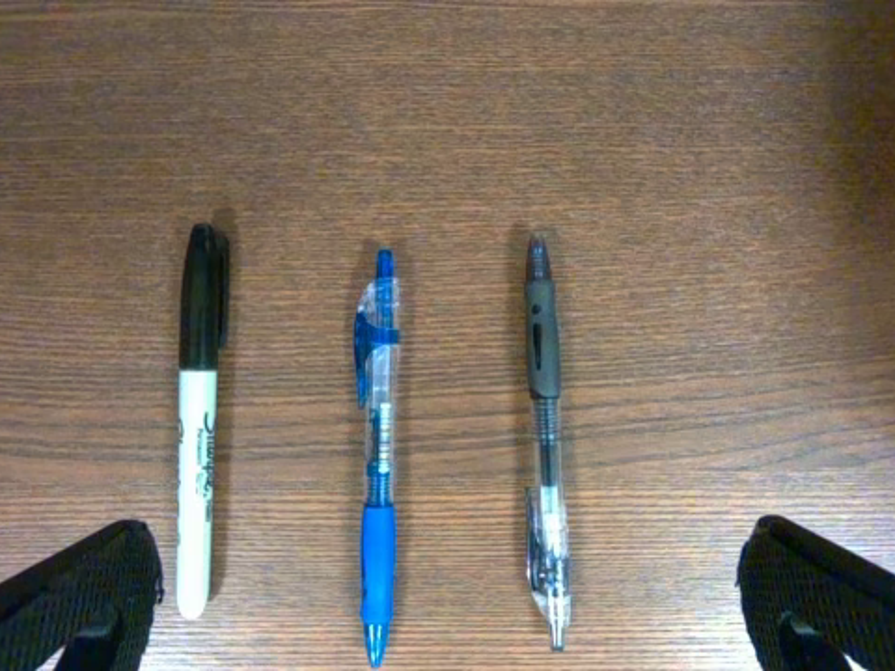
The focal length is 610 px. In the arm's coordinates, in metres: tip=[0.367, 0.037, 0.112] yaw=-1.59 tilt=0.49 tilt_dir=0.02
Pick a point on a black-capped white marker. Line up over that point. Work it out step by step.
Black-capped white marker: pixel (196, 414)
Going straight down, the gripper lands at: (462, 445)
Gap right in the image ≈ -0.090 m
Gap up in the image ≈ 0.010 m
Image right, in the arm's axes = (cos(yaw), sin(yaw)) = (cos(-1.59), sin(-1.59)) = (-0.019, -1.000)
Image up, in the arm's axes = (-sin(yaw), cos(yaw)) = (1.000, -0.019)
Move = gap right × image right + gap up × image up = -0.090 × (-0.019, -1.000) + 0.010 × (1.000, -0.019) = (0.012, 0.090) m
Target = tip + move = (0.367, 0.037) + (0.012, 0.090) = (0.379, 0.127) m
Distance to move = √(0.012² + 0.090²) = 0.091 m
Lined up before moving (within 0.02 m)? 0.091 ≥ 0.02, so no
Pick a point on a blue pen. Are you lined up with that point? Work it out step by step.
Blue pen: pixel (377, 448)
Going straight down, the gripper lands at: (462, 445)
Gap right in the image ≈ -0.029 m
Gap up in the image ≈ -0.001 m
Image right, in the arm's axes = (cos(yaw), sin(yaw)) = (cos(-1.59), sin(-1.59)) = (-0.019, -1.000)
Image up, in the arm's axes = (-sin(yaw), cos(yaw)) = (1.000, -0.019)
Move = gap right × image right + gap up × image up = -0.029 × (-0.019, -1.000) + (-0.001) × (1.000, -0.019) = (0.000, 0.029) m
Target = tip + move = (0.367, 0.037) + (0.000, 0.029) = (0.367, 0.066) m
Distance to move = √(0.000² + 0.029²) = 0.029 m
Lined up (within 0.02 m)? 0.029 ≥ 0.02, so no
